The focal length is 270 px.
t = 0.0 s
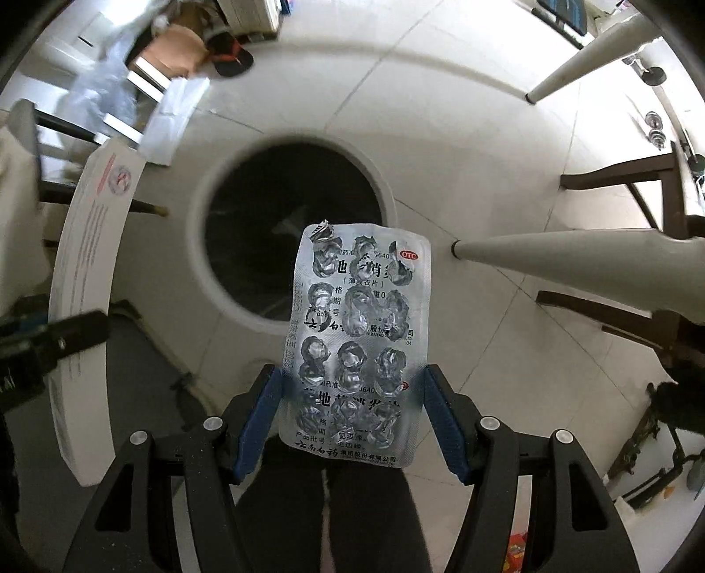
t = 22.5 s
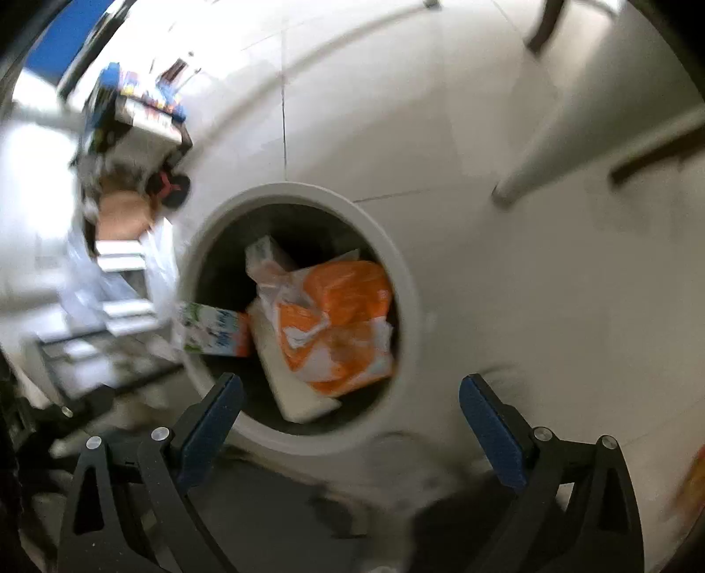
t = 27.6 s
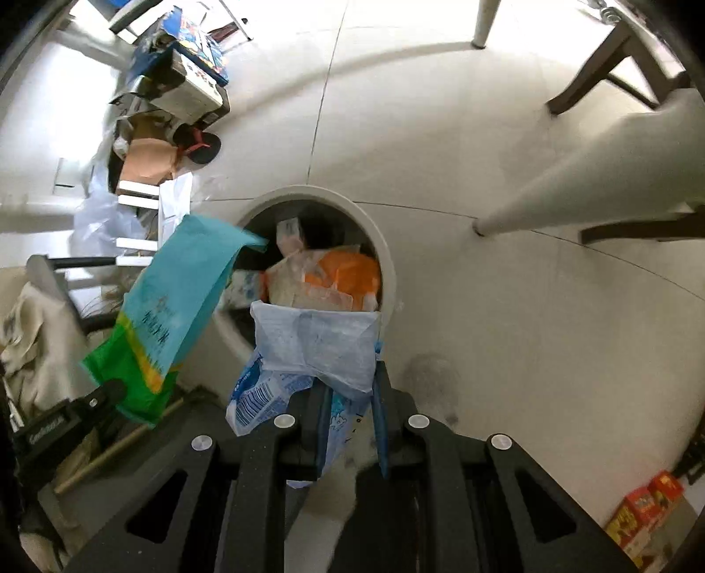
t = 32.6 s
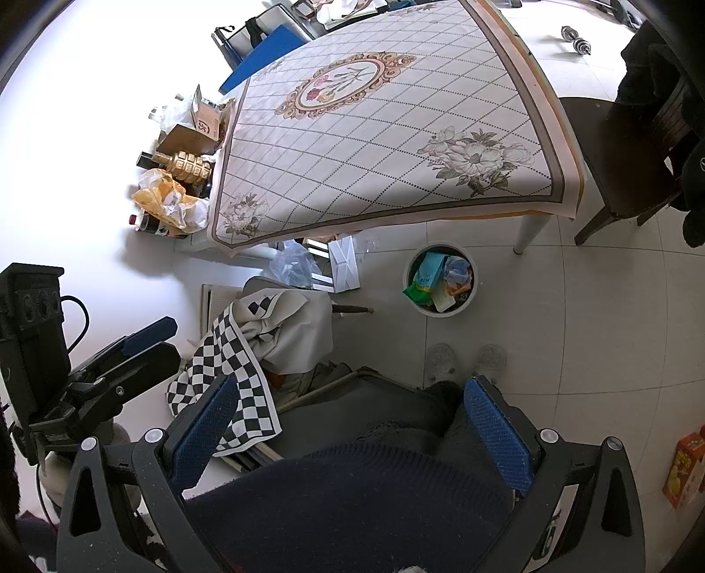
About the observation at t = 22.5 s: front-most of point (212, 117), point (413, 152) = point (413, 152)
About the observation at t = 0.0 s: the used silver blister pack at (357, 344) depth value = 10 centimeters
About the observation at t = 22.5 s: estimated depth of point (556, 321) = 37 centimeters
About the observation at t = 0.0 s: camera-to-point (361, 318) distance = 10 centimeters
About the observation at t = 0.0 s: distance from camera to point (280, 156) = 31 centimeters
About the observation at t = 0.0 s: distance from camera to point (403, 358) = 10 centimeters
